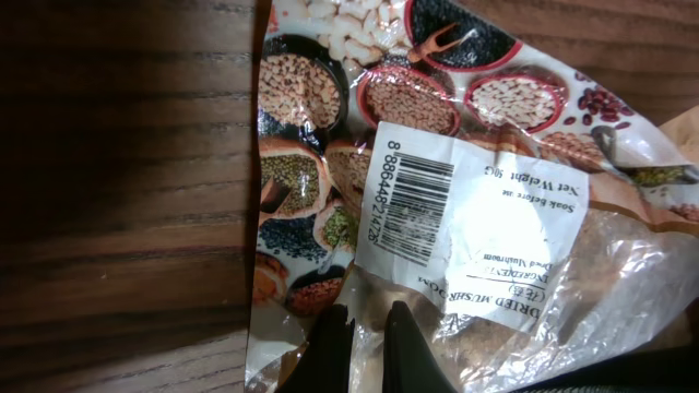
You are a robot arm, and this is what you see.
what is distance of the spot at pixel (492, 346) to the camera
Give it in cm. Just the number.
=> 11
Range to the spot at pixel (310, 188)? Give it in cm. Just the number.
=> 9
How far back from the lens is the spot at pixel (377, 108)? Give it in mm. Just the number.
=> 87
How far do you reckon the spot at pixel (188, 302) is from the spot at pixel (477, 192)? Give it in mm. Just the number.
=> 80
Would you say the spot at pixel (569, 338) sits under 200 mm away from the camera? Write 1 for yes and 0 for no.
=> 1
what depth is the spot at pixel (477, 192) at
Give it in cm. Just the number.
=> 10
